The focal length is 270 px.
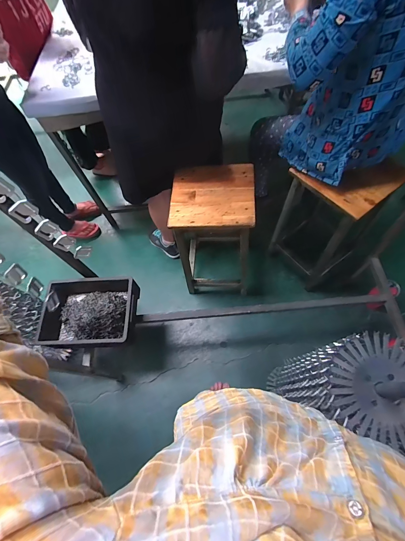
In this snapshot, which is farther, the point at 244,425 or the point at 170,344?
the point at 170,344

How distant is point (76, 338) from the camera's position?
39.98 inches

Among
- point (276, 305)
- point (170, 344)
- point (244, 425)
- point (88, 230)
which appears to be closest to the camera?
point (244, 425)

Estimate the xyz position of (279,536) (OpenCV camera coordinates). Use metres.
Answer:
(0.046, 0.159, 0.159)

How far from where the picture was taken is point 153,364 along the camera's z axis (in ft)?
4.297

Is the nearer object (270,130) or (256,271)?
(270,130)

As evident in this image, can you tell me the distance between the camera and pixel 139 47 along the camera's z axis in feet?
2.237

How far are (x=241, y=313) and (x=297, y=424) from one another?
0.767 meters

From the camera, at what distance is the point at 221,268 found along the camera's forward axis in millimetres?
1584

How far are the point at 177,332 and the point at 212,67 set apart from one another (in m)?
1.097

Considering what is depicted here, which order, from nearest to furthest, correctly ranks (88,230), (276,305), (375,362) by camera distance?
(375,362) < (276,305) < (88,230)

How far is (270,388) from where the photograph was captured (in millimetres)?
1134

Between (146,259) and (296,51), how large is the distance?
3.565 feet

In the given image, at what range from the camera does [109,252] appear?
69.23 inches

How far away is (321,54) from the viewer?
1.940ft

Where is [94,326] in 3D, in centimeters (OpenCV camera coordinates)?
(-39.3, 20.3, 96.4)

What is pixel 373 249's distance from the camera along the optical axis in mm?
1128

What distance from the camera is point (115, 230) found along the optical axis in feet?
5.802

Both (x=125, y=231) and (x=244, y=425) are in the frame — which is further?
(x=125, y=231)

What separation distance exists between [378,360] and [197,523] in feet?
1.702

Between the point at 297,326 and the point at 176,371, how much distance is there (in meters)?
0.627

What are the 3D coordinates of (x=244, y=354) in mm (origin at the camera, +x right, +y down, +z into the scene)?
(205, 413, 1308)

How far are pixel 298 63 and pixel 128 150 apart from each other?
1.913 feet
